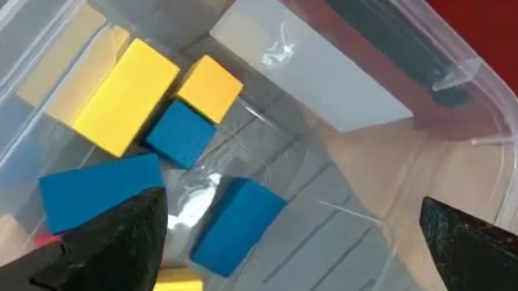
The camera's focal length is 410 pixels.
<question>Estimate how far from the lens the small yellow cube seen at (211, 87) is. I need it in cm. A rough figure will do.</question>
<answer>roughly 26 cm</answer>
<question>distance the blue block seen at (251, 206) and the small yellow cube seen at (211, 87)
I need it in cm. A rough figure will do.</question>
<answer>roughly 8 cm</answer>
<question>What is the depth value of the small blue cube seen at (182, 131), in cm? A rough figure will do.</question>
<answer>roughly 25 cm</answer>
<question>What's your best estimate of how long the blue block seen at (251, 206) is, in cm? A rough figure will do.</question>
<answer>roughly 7 cm</answer>
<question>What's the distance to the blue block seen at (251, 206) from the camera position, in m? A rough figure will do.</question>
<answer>roughly 0.28 m</answer>
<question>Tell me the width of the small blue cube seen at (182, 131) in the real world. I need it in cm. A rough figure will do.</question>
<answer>roughly 3 cm</answer>
